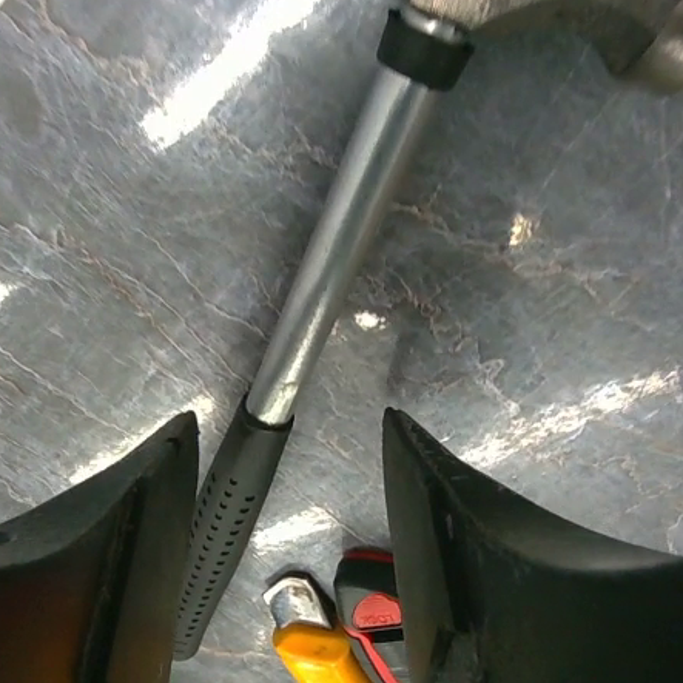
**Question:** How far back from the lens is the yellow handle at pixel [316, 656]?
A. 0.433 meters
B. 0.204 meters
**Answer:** B.

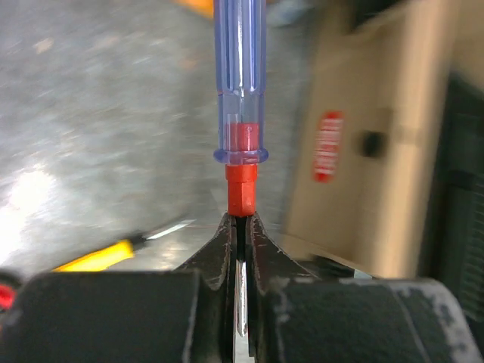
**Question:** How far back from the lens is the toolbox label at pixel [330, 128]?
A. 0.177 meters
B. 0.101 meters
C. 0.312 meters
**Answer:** C.

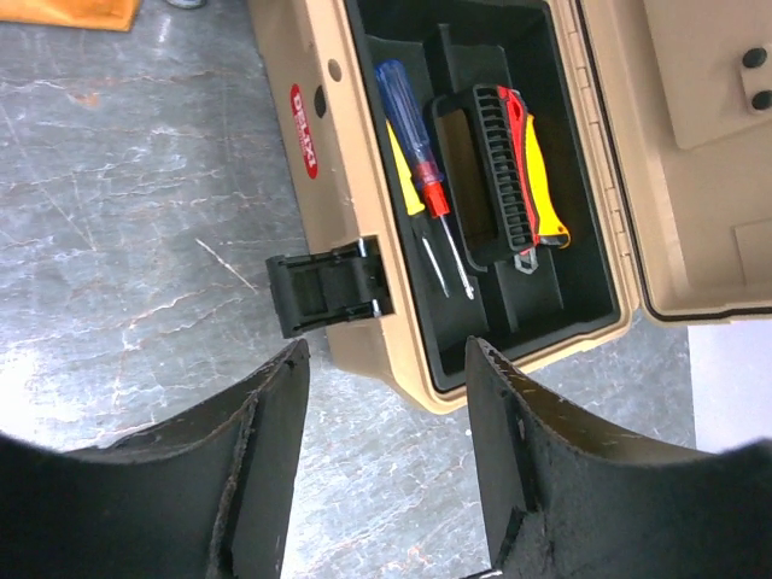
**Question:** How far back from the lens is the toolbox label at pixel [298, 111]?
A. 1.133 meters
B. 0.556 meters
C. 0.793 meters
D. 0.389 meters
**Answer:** D.

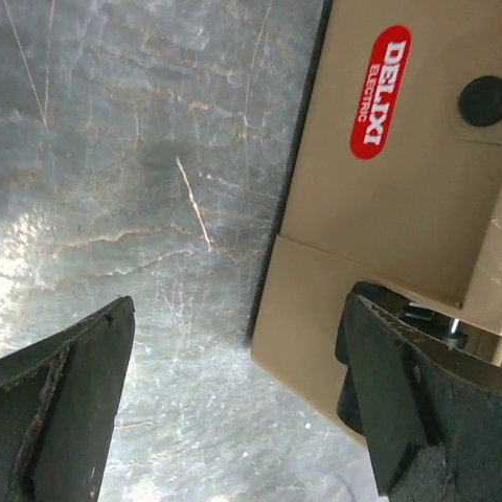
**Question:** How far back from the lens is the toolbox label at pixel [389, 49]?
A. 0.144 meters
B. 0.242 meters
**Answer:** B.

